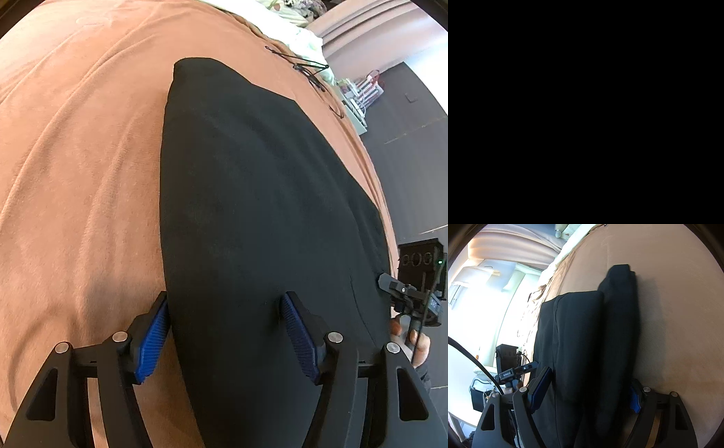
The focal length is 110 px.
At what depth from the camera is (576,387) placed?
0.289 feet

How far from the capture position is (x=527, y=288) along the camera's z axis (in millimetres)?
1198

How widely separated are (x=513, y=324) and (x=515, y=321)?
0.157 feet

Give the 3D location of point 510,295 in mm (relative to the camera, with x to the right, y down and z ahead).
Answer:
(-949, -579, 1050)

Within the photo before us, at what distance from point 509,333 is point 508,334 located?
1.1cm

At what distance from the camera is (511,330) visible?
1.00 meters

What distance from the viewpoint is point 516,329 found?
1.04 meters

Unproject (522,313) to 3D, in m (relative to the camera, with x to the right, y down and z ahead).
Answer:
(-0.753, -0.331, 1.112)

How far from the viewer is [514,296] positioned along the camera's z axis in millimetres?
1069

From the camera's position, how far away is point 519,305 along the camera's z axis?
43.41 inches

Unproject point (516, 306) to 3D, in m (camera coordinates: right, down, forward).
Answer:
(-0.846, -0.427, 1.077)

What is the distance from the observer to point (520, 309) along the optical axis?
1.10m

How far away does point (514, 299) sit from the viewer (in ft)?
3.53

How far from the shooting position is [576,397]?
0.09 m
